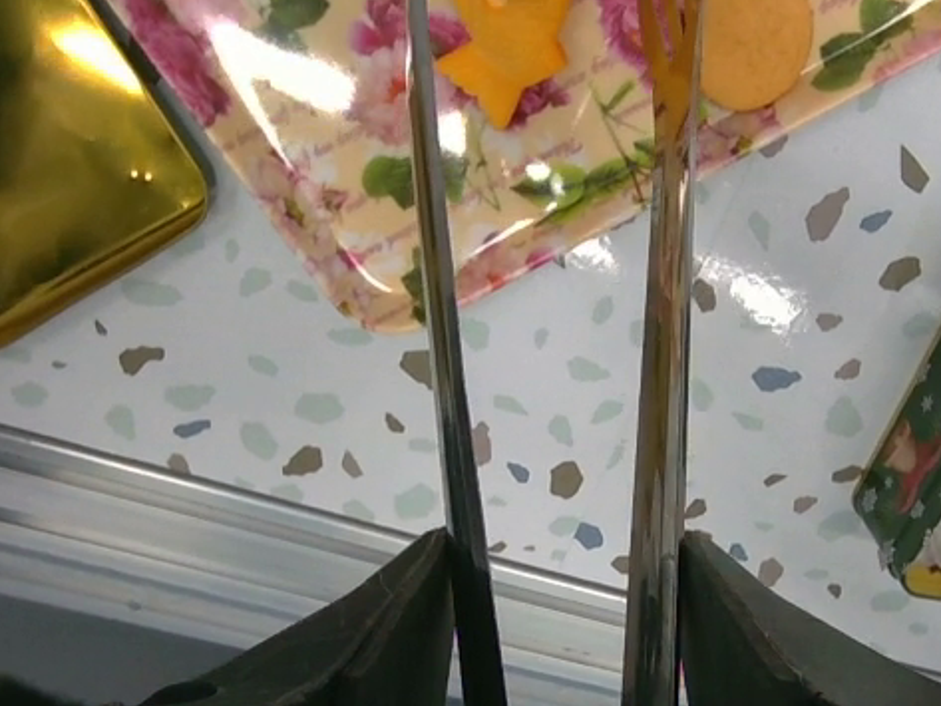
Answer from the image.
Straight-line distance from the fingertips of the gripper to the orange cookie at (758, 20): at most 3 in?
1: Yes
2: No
2

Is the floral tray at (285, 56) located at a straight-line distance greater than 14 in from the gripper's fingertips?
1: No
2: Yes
1

